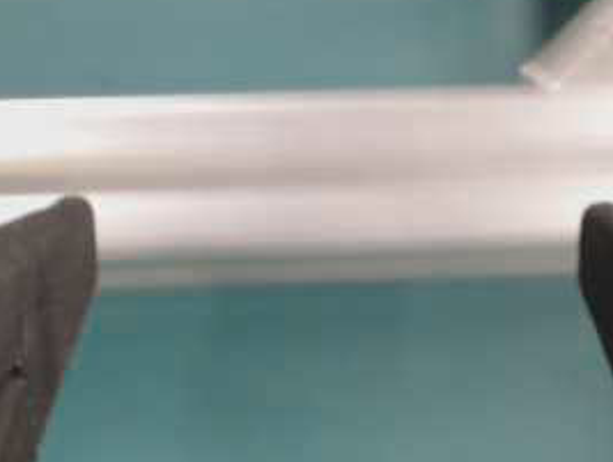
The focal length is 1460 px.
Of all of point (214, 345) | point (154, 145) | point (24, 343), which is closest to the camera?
point (24, 343)

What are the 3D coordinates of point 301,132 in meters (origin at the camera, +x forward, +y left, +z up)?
(0.266, 0.001, 0.018)

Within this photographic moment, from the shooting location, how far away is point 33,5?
0.986 ft

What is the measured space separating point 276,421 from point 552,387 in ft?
0.18

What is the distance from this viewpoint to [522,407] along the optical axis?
0.937 ft

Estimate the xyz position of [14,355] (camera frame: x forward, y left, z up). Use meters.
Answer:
(0.136, 0.027, -0.012)

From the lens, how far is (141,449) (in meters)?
0.28

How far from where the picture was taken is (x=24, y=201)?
0.850 ft

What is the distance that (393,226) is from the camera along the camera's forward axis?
26.2 cm

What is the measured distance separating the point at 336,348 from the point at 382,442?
0.02 meters

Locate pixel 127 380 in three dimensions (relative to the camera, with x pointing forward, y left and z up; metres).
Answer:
(0.281, 0.034, -0.029)

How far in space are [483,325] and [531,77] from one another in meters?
0.05

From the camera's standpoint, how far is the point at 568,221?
26.6 centimetres

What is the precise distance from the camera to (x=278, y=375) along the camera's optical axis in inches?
11.16

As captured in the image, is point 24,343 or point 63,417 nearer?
point 24,343

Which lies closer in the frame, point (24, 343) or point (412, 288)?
point (24, 343)

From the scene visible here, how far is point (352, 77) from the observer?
301 millimetres

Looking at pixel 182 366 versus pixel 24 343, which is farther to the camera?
pixel 182 366

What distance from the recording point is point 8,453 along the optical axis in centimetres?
13.8

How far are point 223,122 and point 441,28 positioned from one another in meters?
0.06

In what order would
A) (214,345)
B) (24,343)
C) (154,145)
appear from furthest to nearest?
1. (214,345)
2. (154,145)
3. (24,343)

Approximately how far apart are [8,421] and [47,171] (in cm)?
12.8
